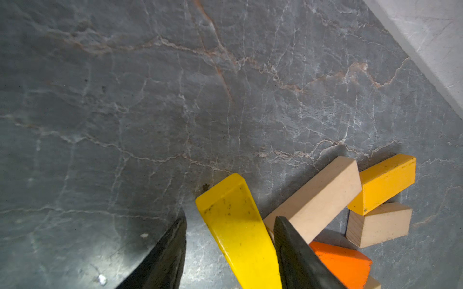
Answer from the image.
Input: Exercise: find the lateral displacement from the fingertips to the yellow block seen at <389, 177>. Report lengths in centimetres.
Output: 15.1 cm right, more or less.
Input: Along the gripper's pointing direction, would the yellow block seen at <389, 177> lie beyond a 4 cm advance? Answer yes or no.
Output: yes
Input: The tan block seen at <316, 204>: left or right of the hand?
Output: It's right for the tan block seen at <316, 204>.
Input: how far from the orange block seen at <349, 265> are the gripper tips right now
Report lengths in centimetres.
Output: Distance is 13.0 cm.
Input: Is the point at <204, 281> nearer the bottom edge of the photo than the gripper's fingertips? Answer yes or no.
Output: Yes.
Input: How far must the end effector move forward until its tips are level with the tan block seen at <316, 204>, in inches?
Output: 0.9 in or so.
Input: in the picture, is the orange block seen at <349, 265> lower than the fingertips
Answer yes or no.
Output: Yes.
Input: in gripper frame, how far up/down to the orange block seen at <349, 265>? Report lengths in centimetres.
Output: Move the gripper 7.3 cm down.
